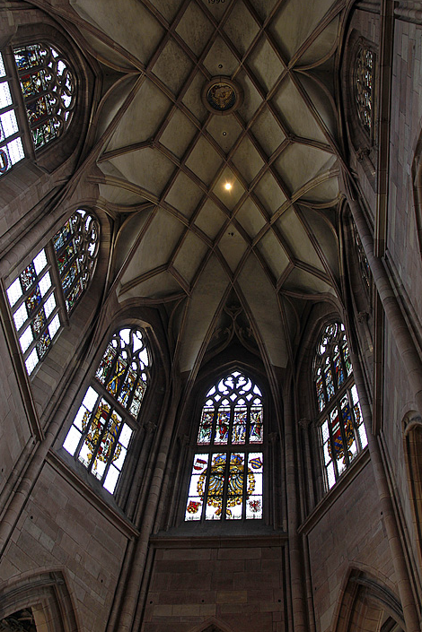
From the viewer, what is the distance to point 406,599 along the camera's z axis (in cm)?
790

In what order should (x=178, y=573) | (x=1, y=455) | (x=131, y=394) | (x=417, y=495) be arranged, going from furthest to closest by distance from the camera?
(x=131, y=394) → (x=178, y=573) → (x=1, y=455) → (x=417, y=495)

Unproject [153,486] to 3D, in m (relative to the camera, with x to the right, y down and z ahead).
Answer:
(-1.27, 3.79, 13.41)

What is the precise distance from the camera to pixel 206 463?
47.7 ft

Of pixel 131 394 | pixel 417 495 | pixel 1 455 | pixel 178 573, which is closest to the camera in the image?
pixel 417 495

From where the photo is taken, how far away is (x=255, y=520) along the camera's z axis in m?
13.0

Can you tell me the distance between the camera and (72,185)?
41.5 feet

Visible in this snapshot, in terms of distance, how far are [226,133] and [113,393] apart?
7.37 m

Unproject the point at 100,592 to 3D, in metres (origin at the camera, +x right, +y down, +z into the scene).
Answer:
(-1.99, 4.97, 10.87)

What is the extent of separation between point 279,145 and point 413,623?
438 inches

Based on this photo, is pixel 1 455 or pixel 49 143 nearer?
pixel 1 455

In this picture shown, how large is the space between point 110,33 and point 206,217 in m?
5.46

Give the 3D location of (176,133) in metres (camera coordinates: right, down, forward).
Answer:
(-0.90, -4.76, 15.48)

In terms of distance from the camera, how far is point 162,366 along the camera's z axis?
54.4 feet

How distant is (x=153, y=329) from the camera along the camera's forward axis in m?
16.7

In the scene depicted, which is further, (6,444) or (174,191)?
(174,191)

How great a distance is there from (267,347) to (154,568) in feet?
22.0

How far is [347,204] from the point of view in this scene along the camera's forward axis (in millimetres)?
13818

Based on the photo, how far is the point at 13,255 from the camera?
10.1 metres

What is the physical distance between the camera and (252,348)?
17574mm

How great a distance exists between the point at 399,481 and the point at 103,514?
5.88 meters

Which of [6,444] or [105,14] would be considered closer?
[6,444]

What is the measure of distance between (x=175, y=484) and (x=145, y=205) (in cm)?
709
